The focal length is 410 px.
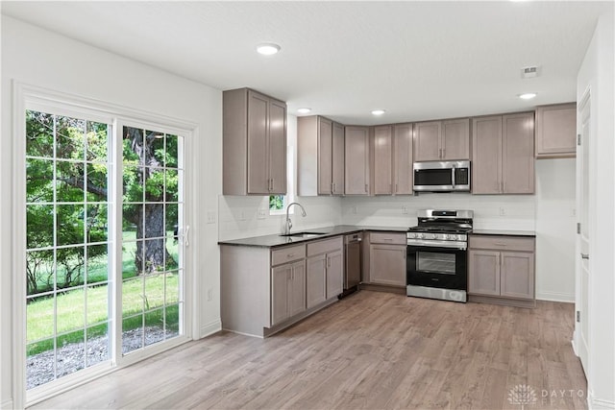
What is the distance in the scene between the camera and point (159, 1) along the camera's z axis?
230cm

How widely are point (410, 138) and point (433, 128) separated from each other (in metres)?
0.35

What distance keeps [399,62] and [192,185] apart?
6.96 feet

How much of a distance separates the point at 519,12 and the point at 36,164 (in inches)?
124

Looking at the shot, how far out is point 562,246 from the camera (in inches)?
206

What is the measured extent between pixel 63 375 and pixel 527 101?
505 centimetres

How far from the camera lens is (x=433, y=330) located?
4.13 meters

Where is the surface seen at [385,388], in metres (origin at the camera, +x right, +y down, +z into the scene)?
(0.54, 1.28, 2.89)

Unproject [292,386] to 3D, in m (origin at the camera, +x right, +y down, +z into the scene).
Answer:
(-0.10, 1.28, 2.92)

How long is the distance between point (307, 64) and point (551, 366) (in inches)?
121

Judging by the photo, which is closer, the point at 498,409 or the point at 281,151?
the point at 498,409

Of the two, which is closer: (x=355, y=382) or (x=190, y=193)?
(x=355, y=382)

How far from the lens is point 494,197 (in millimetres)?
5668

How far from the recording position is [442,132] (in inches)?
223

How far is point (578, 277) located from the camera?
343 centimetres

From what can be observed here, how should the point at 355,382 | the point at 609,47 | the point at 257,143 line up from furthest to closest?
the point at 257,143 → the point at 355,382 → the point at 609,47

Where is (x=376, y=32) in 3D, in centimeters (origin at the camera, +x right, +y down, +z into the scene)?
(45, -114, 272)

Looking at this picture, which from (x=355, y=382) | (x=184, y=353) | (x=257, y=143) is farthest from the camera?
(x=257, y=143)

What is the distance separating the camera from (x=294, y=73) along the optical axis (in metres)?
3.61

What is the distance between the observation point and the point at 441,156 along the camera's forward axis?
5.68m

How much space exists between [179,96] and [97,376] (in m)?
2.36

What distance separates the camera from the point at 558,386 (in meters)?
2.90
